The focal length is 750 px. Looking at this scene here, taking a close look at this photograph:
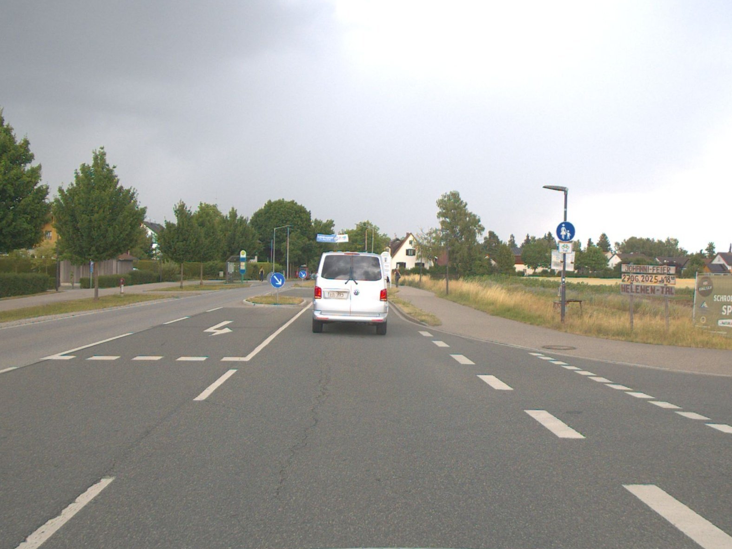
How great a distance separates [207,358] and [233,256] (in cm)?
6390

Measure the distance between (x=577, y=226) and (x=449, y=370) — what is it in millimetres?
12227

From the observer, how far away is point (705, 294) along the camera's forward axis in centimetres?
2312

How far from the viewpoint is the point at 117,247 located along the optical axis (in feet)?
126

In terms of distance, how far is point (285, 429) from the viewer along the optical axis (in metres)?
7.21

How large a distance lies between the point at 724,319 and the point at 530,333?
21.2 ft

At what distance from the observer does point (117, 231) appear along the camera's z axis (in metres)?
37.7

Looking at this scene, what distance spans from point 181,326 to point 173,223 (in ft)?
128

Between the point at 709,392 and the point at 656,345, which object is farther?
the point at 656,345

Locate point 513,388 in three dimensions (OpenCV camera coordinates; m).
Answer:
(1.98, 1.46, 10.06)

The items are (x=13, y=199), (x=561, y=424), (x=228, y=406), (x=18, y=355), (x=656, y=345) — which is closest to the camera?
(x=561, y=424)

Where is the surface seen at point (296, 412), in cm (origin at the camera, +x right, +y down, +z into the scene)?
(-76, 143, 819)

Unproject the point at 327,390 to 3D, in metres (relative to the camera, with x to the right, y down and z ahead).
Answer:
(-0.49, 1.43, 9.73)

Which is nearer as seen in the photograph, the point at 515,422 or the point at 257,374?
the point at 515,422

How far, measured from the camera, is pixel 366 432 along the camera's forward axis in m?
7.12

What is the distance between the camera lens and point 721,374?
13130mm

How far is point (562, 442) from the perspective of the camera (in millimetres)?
6812

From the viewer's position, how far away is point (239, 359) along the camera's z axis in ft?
41.9

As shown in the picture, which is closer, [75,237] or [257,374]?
[257,374]

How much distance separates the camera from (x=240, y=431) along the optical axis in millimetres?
7161

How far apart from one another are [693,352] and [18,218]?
22.0 m

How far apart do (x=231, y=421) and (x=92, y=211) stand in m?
33.0

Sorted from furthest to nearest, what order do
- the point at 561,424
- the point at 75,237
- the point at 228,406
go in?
the point at 75,237 → the point at 228,406 → the point at 561,424
